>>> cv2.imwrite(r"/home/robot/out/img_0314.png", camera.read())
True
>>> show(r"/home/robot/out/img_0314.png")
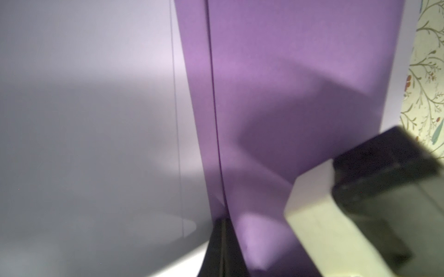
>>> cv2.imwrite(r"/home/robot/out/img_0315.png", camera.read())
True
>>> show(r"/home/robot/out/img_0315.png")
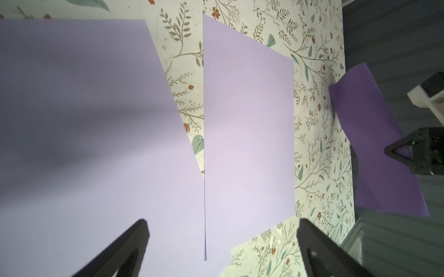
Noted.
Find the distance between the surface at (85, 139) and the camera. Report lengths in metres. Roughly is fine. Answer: approx. 0.13 metres
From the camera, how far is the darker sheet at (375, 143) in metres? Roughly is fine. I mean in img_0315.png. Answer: approx. 0.32 metres
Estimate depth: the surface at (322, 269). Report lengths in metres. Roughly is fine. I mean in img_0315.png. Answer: approx. 0.08 metres
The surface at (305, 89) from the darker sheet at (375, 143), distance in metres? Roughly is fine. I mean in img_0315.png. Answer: approx. 0.18 metres
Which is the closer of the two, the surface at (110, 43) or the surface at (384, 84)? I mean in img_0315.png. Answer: the surface at (110, 43)
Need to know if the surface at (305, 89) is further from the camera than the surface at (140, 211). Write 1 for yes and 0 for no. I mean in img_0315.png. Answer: 1
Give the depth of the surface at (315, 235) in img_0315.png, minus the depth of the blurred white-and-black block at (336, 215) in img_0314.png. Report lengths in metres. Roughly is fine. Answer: 0.03 metres
